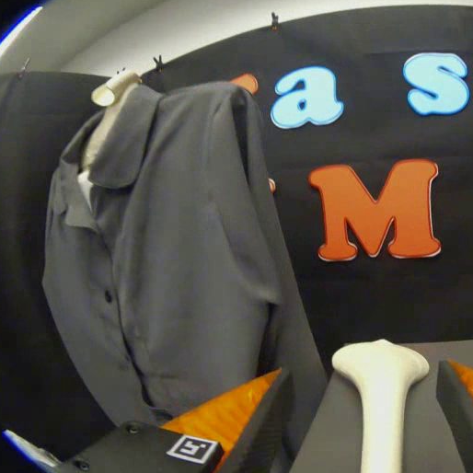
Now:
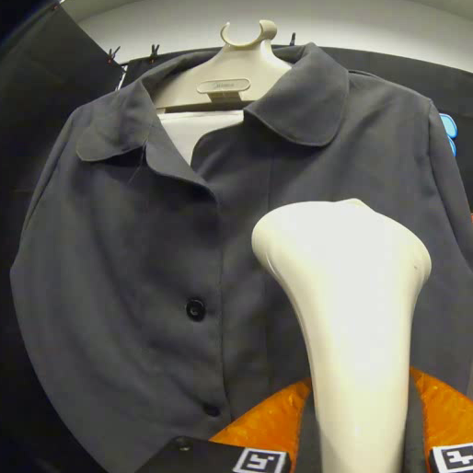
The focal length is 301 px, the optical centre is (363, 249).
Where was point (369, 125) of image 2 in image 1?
[164, 148]
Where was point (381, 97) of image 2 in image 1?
[176, 117]
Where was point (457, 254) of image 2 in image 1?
[227, 258]
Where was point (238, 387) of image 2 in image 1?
[134, 348]
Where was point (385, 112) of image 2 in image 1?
[179, 130]
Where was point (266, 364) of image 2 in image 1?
[141, 335]
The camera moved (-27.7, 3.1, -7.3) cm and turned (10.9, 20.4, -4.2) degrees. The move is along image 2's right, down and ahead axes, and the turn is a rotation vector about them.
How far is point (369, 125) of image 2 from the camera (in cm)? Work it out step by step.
In image 1: (164, 148)
Lens distortion: too large to triangulate
Depth by eye ~ 25.2 cm
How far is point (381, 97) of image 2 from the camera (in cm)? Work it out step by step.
In image 1: (176, 117)
Lens distortion: too large to triangulate
Depth by eye ~ 26.5 cm
